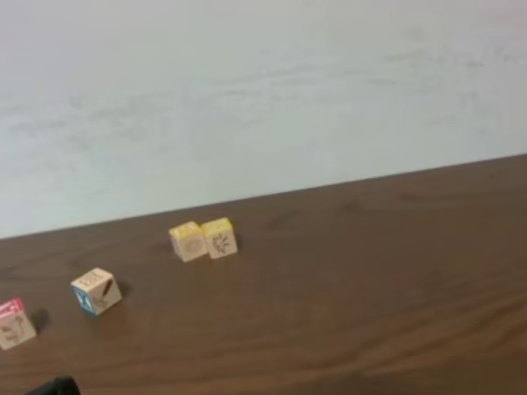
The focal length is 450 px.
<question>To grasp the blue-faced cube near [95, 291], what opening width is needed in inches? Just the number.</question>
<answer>1.5</answer>
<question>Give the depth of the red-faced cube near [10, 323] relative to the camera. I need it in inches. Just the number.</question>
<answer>15.5</answer>
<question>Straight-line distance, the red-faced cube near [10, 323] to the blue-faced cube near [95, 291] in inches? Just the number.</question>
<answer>2.9</answer>
